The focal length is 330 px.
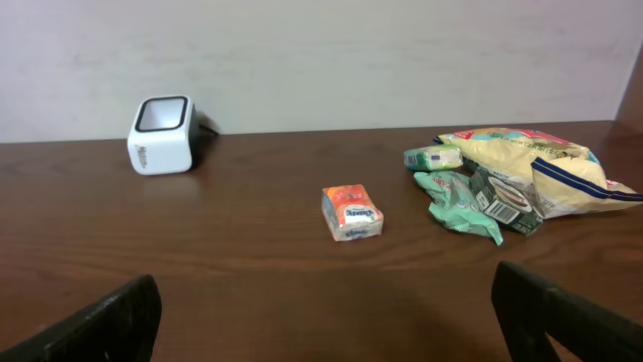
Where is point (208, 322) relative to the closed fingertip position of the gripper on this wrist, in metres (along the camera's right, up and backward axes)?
(-0.094, -0.087, -0.183)

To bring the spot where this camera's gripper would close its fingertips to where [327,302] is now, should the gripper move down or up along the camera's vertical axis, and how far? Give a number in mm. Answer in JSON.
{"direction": "down", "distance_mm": 75}

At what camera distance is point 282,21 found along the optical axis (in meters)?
0.518

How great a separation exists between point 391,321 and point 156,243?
26.6cm

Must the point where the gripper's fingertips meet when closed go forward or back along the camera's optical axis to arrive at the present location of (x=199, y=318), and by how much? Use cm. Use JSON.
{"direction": "forward", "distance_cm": 18.7}

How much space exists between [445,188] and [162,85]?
19.29 inches

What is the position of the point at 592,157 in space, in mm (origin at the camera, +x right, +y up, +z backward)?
(284, 23, -335)

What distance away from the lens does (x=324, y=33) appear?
0.530m

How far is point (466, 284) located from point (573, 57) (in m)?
0.518

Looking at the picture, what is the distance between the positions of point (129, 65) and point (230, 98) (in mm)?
172

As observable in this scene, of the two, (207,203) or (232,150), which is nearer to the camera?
(207,203)

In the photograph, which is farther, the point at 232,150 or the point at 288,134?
the point at 288,134

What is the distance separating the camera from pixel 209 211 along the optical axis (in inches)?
16.36

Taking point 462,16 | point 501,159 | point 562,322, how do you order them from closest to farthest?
1. point 562,322
2. point 501,159
3. point 462,16

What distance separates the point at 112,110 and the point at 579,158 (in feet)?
2.303

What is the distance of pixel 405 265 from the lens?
12.72 inches

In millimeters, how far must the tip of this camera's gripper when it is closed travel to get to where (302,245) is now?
264

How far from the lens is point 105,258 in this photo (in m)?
0.349

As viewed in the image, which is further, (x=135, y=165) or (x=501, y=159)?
(x=135, y=165)

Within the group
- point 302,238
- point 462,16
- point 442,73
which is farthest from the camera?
point 442,73

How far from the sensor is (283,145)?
577 millimetres

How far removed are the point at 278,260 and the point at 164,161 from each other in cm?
25.2

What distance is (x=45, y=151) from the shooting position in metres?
0.596

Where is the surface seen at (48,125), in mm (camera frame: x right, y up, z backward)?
(-501, 101, -599)

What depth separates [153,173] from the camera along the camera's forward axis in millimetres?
485

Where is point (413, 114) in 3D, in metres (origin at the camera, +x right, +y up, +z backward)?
(0.178, 0.123, -0.612)

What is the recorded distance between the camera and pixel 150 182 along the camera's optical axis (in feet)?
1.588
